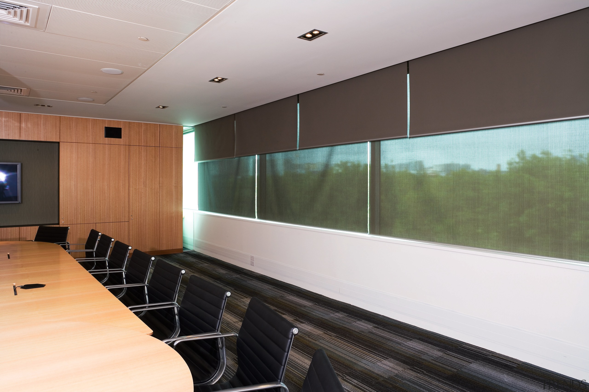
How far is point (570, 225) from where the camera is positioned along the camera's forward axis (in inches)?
126

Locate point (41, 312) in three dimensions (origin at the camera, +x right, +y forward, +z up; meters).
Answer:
(-1.56, 2.39, -0.72)

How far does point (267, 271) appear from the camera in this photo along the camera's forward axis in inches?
259

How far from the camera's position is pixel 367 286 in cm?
482

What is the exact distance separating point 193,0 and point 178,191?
6358 millimetres

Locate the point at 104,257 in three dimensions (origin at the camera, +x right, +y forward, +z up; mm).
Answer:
(-2293, 4680, -741)

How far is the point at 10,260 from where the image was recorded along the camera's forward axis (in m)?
4.03

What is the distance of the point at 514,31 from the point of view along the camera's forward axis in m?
3.43

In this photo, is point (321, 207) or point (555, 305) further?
point (321, 207)

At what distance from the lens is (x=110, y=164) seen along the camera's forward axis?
7996 mm

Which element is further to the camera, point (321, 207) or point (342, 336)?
point (321, 207)

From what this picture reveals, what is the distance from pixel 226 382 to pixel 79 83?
4.67 m

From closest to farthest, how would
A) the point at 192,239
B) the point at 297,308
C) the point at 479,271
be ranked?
1. the point at 479,271
2. the point at 297,308
3. the point at 192,239

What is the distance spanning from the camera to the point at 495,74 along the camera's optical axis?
11.7 ft

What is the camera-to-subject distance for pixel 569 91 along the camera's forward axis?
3.10m

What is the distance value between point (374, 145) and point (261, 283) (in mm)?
2829

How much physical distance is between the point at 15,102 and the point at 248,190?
4.09 m

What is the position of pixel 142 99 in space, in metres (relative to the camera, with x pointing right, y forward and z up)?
(-2.41, 6.16, 1.53)

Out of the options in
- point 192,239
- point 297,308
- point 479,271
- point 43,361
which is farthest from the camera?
point 192,239

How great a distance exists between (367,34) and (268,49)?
1.01 m

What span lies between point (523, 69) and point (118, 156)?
7.37 metres

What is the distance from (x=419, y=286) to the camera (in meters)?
4.23

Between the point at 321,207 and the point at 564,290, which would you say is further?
the point at 321,207
